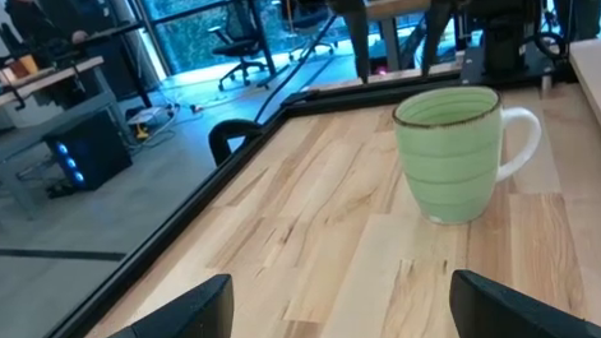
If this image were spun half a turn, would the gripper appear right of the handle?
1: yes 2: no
1
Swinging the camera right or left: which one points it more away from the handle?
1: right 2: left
2
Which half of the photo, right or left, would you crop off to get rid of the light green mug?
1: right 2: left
1
